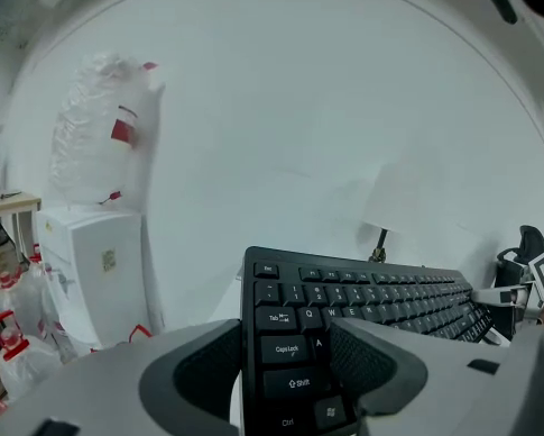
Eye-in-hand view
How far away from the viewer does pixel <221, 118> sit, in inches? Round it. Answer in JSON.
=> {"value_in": 21}
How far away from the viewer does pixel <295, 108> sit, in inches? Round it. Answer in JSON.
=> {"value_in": 20}
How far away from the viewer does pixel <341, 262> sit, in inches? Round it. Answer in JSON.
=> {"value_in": 5}
